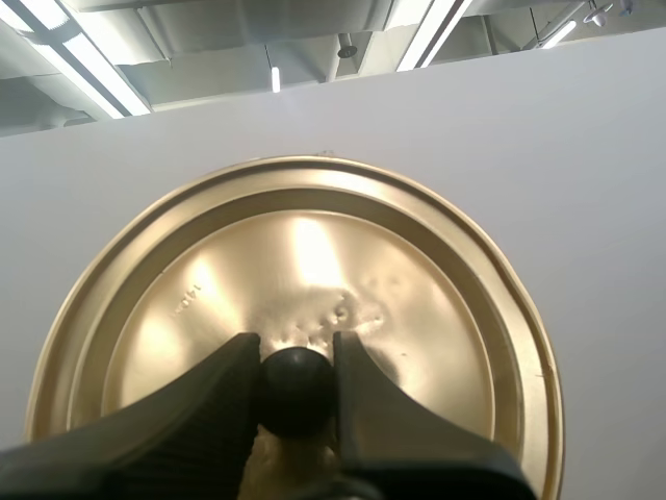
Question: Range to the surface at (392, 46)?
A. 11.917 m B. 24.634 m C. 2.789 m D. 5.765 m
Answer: C.

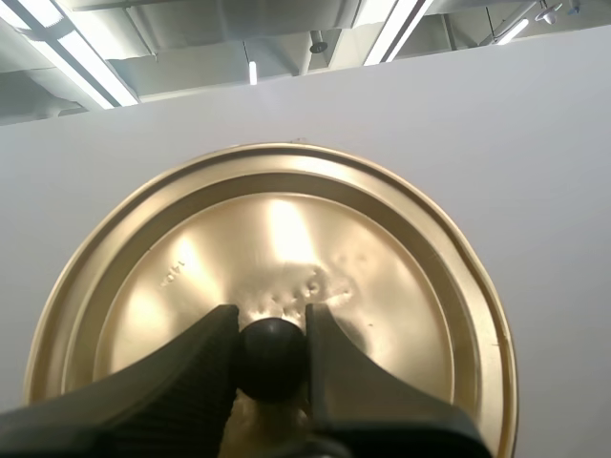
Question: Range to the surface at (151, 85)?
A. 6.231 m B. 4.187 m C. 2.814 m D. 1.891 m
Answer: C.

